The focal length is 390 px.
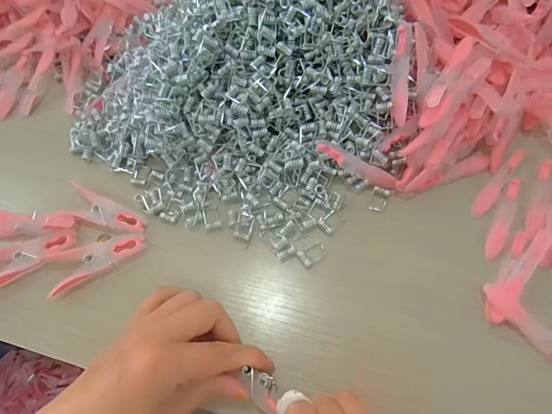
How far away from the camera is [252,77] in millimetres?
333

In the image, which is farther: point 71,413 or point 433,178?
point 433,178

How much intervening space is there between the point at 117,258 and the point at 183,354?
0.12 m

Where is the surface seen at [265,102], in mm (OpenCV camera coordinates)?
(-9, -90, 334)

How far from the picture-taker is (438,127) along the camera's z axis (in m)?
0.32

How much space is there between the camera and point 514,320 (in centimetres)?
28.1

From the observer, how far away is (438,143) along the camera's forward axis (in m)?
0.33

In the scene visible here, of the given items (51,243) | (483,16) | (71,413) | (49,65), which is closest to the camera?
(71,413)

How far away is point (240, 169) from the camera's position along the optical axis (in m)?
0.34

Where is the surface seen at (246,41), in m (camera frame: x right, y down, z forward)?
(-0.025, -0.142, 0.334)

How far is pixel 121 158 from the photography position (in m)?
0.36

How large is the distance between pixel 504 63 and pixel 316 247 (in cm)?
23.9

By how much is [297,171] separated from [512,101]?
19.8cm

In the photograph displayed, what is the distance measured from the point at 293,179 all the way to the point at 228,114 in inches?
3.10

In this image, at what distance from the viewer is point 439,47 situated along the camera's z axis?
33.7cm

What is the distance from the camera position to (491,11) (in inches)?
14.13

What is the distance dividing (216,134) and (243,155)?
0.03 m

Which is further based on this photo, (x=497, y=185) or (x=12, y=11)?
(x=12, y=11)

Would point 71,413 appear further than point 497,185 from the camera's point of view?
No

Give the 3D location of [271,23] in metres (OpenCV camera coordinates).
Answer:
(-0.003, -0.156, 0.330)

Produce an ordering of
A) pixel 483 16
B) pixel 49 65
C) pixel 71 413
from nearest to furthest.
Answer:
pixel 71 413
pixel 483 16
pixel 49 65

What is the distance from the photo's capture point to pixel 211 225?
0.33 meters

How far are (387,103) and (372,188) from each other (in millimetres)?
73
